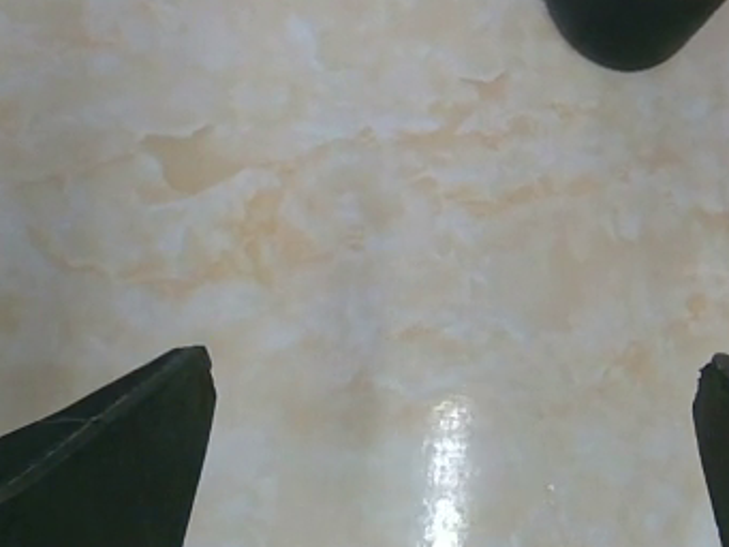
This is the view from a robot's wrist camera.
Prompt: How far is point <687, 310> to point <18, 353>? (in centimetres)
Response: 31.2

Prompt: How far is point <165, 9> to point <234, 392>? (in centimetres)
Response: 16.7

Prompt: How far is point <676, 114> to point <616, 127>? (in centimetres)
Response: 4.0

